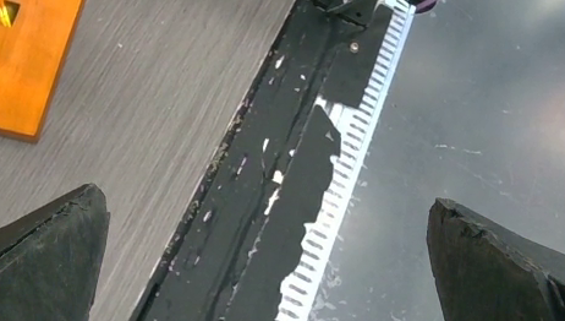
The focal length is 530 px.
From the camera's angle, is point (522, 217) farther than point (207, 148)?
Yes

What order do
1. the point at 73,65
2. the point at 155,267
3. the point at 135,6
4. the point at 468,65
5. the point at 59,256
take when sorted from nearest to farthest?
the point at 59,256 → the point at 155,267 → the point at 73,65 → the point at 135,6 → the point at 468,65

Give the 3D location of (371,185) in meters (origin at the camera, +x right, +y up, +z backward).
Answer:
(0.088, -0.024, -0.529)

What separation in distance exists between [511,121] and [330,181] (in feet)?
0.811

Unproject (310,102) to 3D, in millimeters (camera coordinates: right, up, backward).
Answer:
(28, 60, -541)

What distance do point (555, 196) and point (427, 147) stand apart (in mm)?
164

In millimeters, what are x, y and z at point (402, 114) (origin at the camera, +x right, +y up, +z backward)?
(130, 50, -569)

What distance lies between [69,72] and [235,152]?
16.8cm

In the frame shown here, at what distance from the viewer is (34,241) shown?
10.4 centimetres

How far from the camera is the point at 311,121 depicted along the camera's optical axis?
20.95 inches

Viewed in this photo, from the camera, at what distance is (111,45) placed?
49.8 cm

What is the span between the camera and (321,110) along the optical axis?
0.540 m

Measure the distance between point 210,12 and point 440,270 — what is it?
0.461 meters

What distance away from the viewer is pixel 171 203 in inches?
18.38

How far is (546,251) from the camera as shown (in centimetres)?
9.9

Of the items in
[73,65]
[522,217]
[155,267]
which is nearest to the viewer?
[155,267]

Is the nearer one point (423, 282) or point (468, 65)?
point (423, 282)

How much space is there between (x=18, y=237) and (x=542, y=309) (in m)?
0.095

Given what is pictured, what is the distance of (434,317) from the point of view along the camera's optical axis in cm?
50.3

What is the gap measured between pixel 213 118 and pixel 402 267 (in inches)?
9.07

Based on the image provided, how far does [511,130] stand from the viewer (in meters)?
0.607

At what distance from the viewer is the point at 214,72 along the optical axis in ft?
1.709
